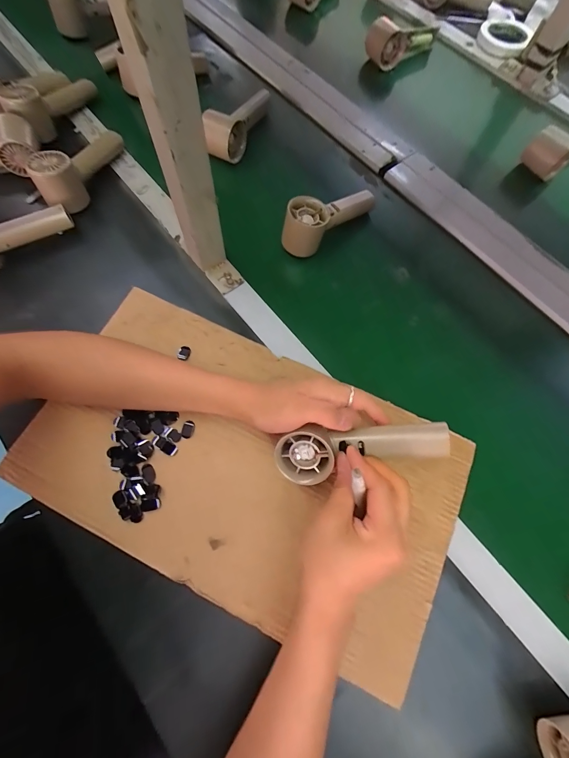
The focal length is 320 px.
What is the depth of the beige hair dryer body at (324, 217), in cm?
47.6
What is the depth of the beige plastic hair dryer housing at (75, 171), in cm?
47.0
